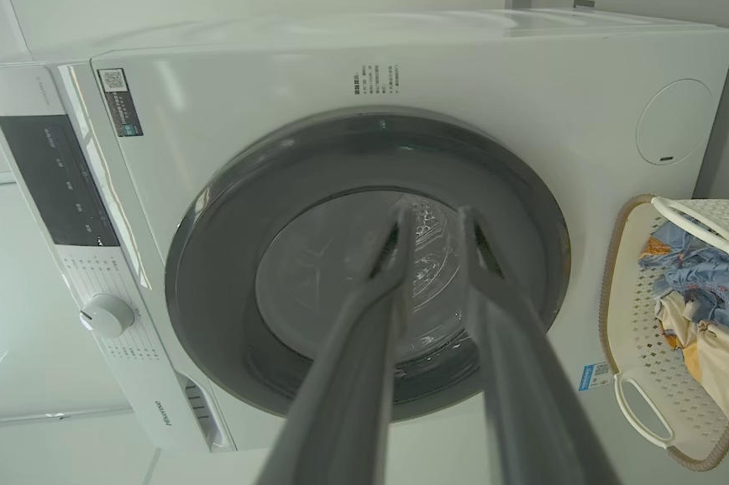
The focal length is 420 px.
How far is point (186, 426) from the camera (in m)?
0.579
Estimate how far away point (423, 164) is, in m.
0.421
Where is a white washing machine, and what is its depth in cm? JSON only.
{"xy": [222, 143], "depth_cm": 41.3}
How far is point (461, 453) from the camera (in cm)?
126.9
